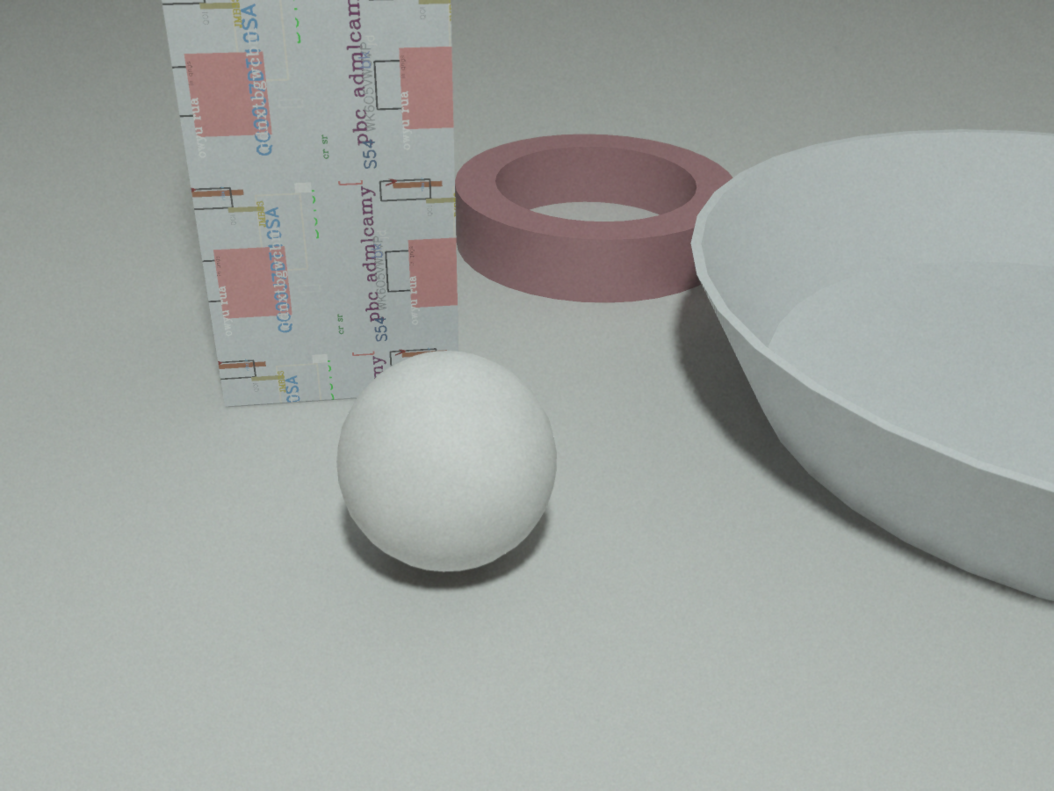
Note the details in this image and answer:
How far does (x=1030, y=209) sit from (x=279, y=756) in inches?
13.11

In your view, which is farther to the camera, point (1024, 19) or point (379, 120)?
point (1024, 19)

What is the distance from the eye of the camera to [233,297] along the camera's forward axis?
1.029 feet

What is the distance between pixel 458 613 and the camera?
0.260m

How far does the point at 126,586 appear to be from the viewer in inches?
10.49

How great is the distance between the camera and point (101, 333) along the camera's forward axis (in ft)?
1.213

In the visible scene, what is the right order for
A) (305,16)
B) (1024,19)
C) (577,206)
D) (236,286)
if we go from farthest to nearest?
(1024,19)
(577,206)
(236,286)
(305,16)

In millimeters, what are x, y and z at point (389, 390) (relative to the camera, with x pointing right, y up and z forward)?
(-31, 1, 250)

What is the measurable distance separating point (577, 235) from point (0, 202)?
0.248m

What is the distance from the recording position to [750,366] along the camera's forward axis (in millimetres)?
296

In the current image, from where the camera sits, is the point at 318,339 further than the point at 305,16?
Yes

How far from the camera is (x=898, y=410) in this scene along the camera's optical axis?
1.079 feet

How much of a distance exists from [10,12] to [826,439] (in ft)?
2.166

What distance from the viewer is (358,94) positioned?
28.9cm

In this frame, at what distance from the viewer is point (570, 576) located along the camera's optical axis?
27.1cm

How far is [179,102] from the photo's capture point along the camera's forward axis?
0.930ft

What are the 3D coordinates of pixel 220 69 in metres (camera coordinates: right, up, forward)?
(-0.077, 0.081, 0.281)

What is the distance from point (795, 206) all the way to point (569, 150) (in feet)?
0.350

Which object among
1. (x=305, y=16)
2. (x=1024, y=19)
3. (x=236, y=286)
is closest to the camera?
(x=305, y=16)

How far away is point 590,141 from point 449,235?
167 millimetres

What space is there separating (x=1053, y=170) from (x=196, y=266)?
317mm

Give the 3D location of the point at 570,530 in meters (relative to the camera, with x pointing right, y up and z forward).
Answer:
(0.011, -0.034, 0.286)

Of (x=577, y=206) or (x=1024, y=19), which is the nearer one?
(x=577, y=206)
